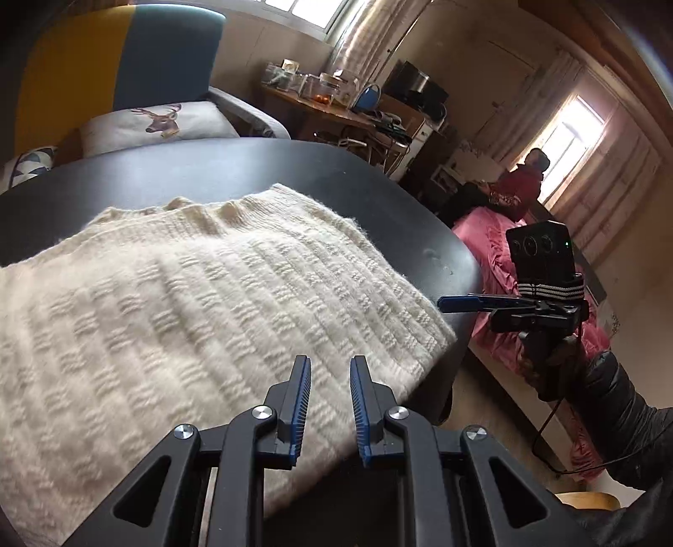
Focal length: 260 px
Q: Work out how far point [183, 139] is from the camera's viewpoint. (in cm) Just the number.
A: 52.9
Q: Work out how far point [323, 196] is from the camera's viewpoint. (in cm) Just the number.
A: 40.3
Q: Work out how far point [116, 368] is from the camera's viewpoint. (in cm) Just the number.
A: 10.9
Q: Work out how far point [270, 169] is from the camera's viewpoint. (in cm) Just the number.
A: 39.1
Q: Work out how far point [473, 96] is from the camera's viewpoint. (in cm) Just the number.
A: 173.8
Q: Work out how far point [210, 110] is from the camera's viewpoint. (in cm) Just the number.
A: 60.3
